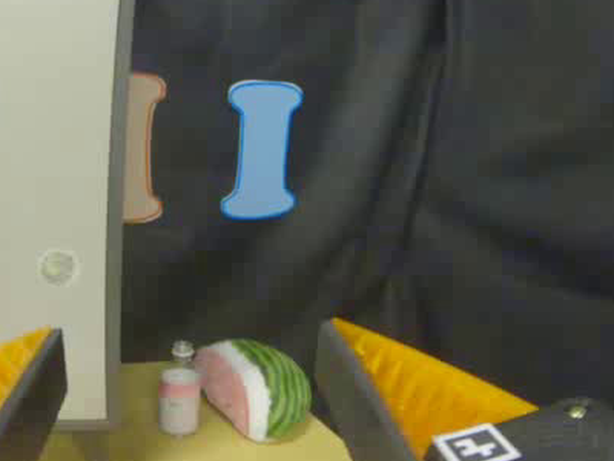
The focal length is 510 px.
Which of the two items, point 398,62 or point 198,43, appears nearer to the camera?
point 198,43

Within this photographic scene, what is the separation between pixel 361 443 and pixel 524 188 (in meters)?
0.954

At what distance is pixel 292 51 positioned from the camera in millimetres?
967

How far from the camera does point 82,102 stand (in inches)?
19.35

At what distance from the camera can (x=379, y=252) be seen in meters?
1.218

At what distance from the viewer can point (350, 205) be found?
3.664 feet

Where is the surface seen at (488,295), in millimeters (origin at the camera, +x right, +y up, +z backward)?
(406, -178, -1038)

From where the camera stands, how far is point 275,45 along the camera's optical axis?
945 millimetres

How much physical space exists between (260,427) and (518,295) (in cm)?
58.7

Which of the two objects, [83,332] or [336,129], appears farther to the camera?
[336,129]

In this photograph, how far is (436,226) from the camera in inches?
45.27

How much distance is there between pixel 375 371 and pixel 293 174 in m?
0.923

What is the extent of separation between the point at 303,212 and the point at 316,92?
29.9 cm

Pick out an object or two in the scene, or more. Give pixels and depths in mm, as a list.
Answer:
- watermelon slice [257,388]: 824 mm
- black cloth wall [582,148]: 853 mm
- small jar [180,394]: 768 mm

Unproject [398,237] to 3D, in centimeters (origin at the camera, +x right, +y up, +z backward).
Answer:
(23.0, -2.6, -122.1)

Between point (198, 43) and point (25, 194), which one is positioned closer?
point (25, 194)

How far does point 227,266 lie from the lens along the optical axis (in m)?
1.063

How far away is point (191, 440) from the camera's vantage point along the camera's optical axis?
0.792 metres
